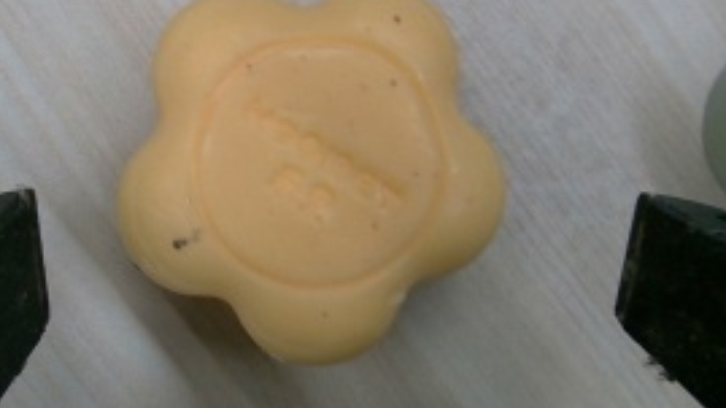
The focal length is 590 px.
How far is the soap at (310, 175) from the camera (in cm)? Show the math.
Physical size ≈ 6.0 cm
Edge pixels: (123, 183), (501, 167)
Apparent size = √((501 - 123)² + (183 - 167)²) = 378 px
Distance = focal length · physical size / apparent size = 590 · 6.0 / 378 = 9.4 cm
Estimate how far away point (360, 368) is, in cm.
12.7
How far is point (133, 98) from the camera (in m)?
0.123
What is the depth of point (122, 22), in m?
0.122
